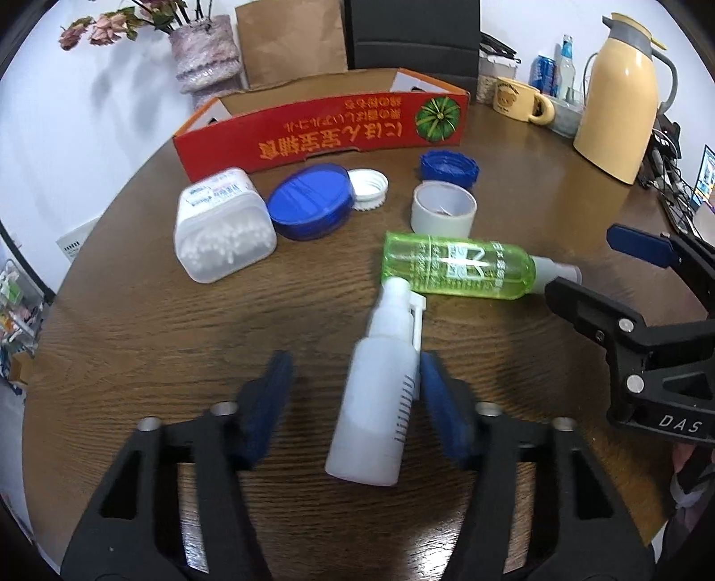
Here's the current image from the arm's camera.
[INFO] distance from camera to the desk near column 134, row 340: 14.2 centimeters
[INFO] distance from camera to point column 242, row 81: 41.8 centimeters
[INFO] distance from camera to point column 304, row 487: 9.4 centimeters
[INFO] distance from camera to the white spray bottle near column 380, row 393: 9.6 centimeters
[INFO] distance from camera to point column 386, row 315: 12.3 centimeters
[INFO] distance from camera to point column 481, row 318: 14.3 centimeters
